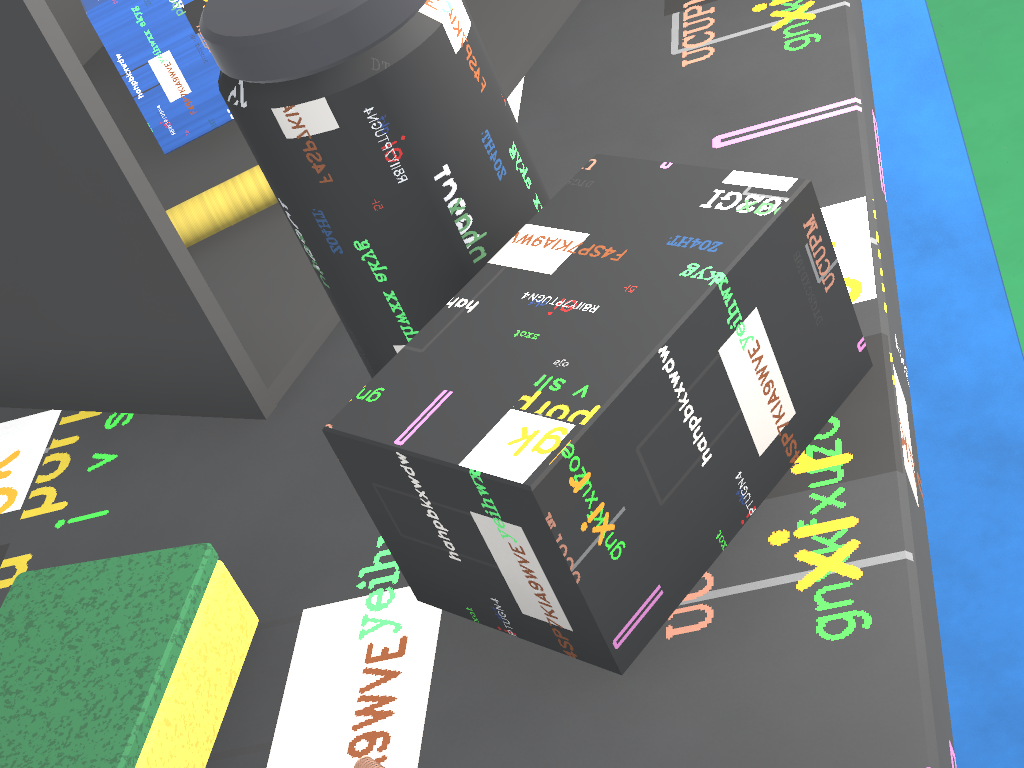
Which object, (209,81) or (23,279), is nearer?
(23,279)

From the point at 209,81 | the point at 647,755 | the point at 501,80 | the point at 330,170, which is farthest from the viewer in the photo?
the point at 209,81

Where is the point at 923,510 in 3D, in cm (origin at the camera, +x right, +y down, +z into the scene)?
(11.4, 3.5, 53.4)

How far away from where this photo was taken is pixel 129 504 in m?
0.634

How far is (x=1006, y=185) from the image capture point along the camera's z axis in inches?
85.73

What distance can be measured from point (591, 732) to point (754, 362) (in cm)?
10.6

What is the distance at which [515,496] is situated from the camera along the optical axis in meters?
0.460

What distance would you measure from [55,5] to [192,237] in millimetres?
236

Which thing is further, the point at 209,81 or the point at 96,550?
the point at 209,81

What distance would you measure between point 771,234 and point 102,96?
0.474 m

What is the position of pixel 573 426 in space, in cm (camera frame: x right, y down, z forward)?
(1.5, 1.0, 46.5)

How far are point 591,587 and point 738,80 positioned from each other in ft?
0.933

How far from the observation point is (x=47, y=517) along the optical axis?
646 millimetres

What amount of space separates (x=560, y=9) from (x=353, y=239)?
0.896 ft

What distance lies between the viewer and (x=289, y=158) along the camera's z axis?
533 mm

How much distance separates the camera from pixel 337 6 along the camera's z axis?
508mm

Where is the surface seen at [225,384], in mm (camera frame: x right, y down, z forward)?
(-95, 0, 639)

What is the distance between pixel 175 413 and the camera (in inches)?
26.17

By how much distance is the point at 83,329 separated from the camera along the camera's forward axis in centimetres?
65.4

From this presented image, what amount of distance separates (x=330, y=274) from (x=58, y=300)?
0.131m

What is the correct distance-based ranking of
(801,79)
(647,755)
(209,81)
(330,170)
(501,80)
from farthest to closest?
(209,81) → (501,80) → (801,79) → (330,170) → (647,755)

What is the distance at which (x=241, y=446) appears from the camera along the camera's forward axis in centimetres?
63.6
